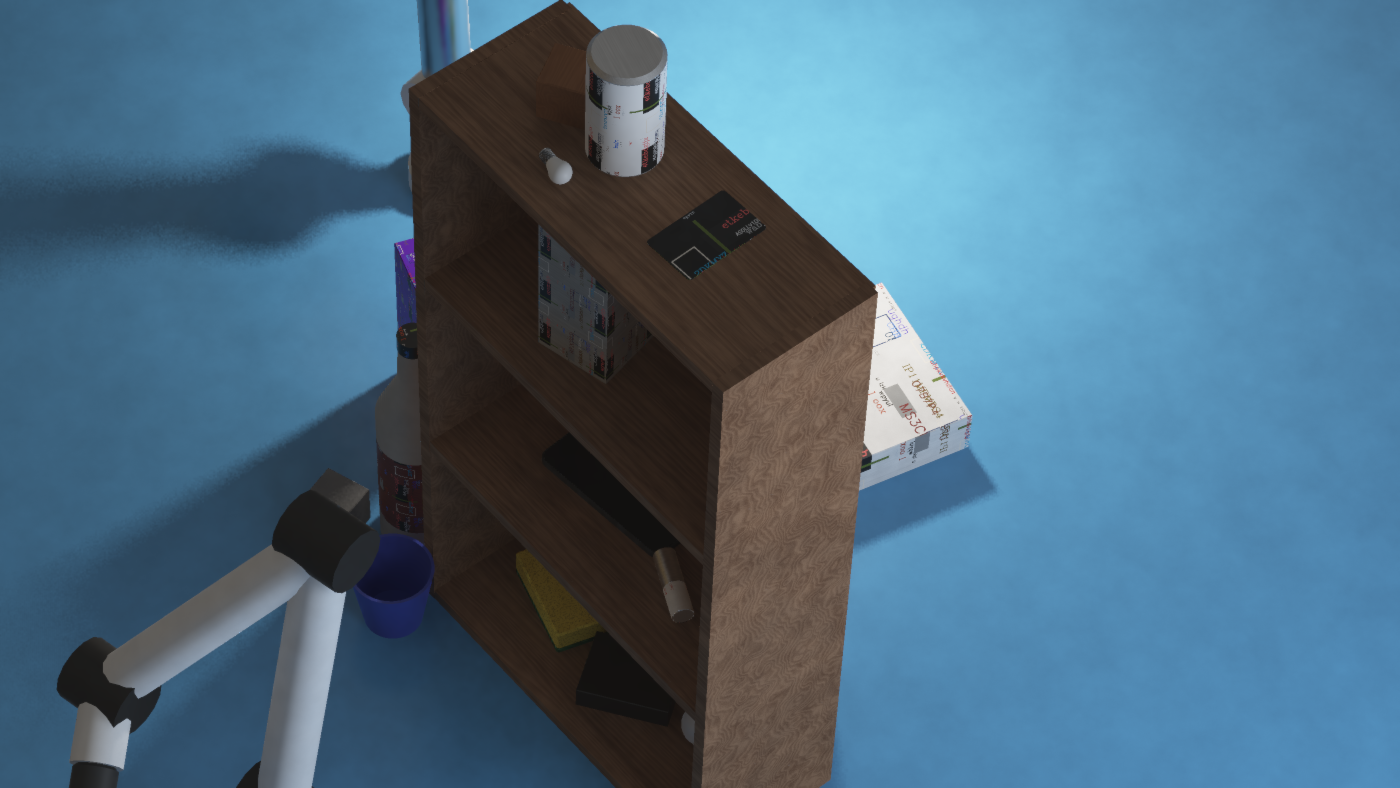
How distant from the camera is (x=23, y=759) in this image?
4159mm

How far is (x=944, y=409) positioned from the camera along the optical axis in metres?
4.376

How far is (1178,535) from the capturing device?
435.6cm

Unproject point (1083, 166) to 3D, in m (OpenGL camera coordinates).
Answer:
(0.402, 0.238, -4.643)

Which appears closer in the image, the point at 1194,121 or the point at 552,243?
the point at 552,243

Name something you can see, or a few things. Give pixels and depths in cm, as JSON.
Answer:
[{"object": "can", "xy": [625, 100], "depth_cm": 357.6}, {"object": "battery", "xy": [673, 585], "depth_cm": 396.8}]

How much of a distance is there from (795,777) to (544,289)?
0.594 metres

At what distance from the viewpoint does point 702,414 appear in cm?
381.1

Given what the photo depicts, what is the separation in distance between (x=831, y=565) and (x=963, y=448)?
57.2 cm

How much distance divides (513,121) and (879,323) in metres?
0.835

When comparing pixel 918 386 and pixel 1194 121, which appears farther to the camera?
pixel 1194 121

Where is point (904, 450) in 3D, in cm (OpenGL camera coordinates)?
(20.1, -5.6, -436.1)

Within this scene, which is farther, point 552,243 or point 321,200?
point 321,200

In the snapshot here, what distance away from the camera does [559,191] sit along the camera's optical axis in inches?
143.55

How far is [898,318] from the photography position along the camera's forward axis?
4444 mm

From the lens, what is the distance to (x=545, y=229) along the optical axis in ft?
11.929

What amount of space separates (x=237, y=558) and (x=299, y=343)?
27.0 centimetres

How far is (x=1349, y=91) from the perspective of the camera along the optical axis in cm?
471.8
